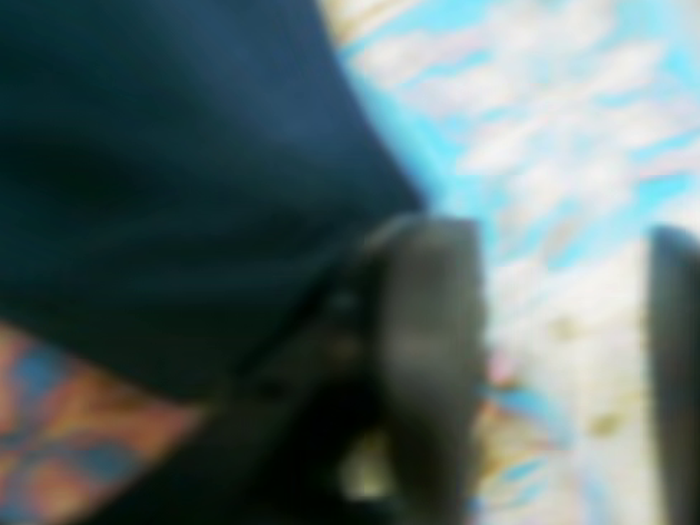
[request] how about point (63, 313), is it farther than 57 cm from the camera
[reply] no
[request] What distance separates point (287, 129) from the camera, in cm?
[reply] approximately 21.6 cm
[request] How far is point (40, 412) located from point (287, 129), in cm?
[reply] approximately 10.3 cm
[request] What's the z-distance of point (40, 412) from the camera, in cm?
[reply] approximately 23.8 cm
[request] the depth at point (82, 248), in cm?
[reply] approximately 22.3 cm
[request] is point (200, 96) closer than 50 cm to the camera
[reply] yes
